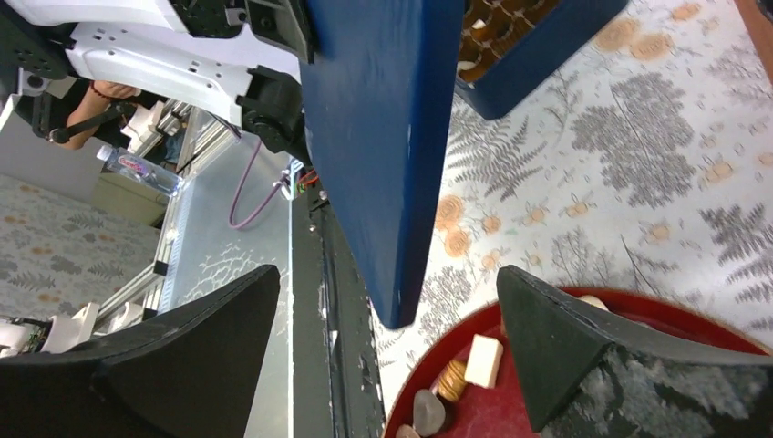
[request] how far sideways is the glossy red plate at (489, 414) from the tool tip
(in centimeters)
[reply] right 7.7 cm
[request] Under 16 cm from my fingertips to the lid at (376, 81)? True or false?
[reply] true
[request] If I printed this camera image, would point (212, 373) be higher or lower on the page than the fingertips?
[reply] lower
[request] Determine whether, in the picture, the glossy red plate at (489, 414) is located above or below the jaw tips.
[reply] below
